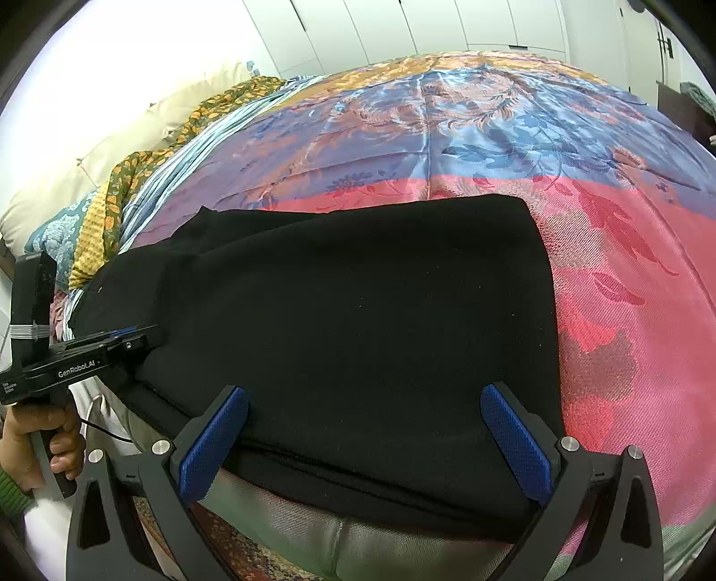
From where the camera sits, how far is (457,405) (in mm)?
100

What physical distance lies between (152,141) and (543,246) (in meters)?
1.333

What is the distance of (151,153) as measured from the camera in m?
0.675

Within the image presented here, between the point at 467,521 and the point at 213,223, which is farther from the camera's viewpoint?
the point at 213,223

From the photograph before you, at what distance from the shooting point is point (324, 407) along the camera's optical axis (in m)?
0.111

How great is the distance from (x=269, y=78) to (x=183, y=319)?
5.530ft

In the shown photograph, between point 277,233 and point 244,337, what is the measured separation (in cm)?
7.2

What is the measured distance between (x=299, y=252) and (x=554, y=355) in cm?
14.9

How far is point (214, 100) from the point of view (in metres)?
0.869

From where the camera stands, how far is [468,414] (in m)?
0.096

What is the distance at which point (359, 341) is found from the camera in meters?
0.127

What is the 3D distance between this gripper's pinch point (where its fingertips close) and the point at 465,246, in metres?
0.086

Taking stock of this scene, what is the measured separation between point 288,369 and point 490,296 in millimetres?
102

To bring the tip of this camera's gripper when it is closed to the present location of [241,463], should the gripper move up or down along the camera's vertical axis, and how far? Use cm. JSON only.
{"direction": "down", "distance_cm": 3.6}

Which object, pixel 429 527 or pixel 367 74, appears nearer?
pixel 429 527

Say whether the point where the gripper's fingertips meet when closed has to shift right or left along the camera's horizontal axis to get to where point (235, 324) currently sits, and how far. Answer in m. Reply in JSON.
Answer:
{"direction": "left", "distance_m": 0.078}

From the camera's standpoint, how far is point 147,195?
0.577 metres

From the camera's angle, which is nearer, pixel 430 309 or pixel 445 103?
pixel 430 309

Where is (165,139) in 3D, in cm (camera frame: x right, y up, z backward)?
(-84.6, 73.0, -80.8)

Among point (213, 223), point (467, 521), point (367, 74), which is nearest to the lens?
point (467, 521)

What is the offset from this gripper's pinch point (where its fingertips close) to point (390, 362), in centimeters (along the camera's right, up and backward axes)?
(1.2, 1.2, 1.2)

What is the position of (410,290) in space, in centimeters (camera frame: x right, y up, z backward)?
(2.4, 0.8, -13.3)

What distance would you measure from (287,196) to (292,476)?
0.272 meters

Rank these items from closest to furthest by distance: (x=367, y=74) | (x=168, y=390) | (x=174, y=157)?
(x=168, y=390) < (x=174, y=157) < (x=367, y=74)

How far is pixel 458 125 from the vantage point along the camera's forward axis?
0.886ft

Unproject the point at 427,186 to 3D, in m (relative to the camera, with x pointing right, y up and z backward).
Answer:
(0.056, 0.100, -0.210)

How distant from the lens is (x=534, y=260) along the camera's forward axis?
0.117 m
